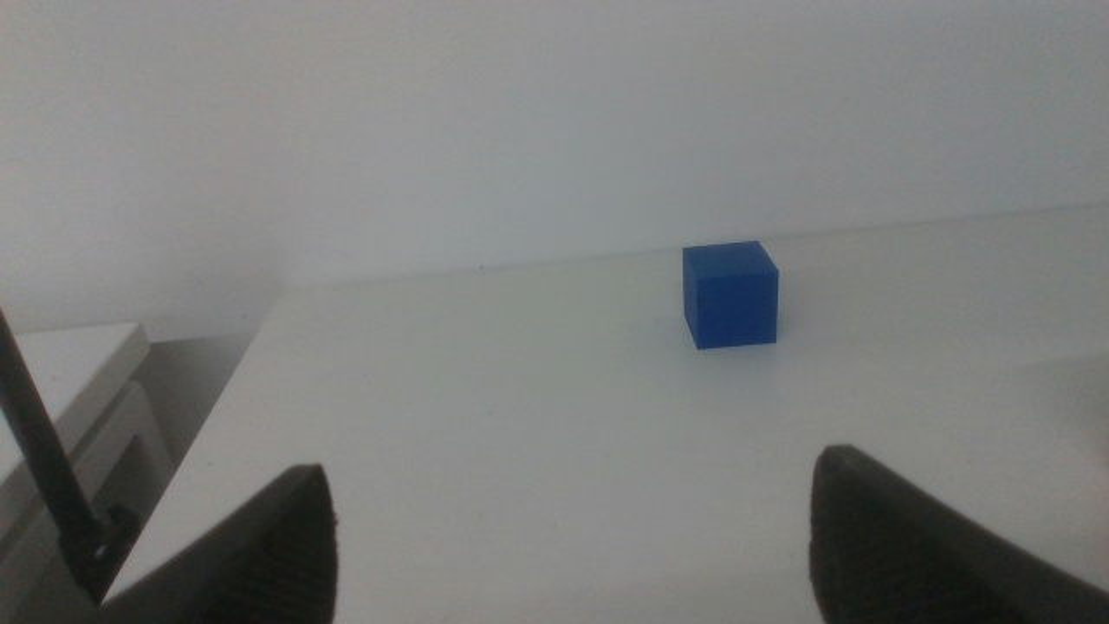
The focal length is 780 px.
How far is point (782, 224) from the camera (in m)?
0.637
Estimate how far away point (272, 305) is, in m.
0.647
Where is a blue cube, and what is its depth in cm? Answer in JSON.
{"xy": [730, 271], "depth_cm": 47.9}
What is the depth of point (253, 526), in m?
0.095
